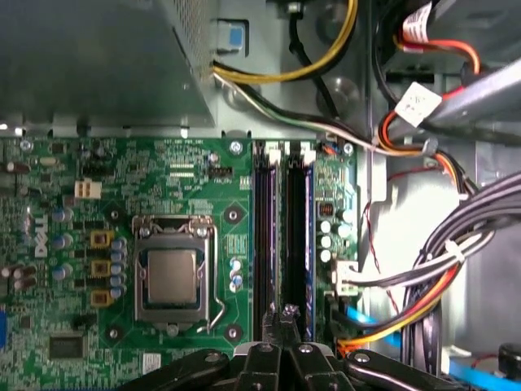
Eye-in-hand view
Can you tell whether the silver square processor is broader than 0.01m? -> yes
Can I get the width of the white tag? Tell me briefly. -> Roughly 0.013m.
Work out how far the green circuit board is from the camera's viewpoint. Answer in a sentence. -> Its depth is about 0.206m.
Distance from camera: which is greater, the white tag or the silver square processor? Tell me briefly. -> The silver square processor, I'd say.
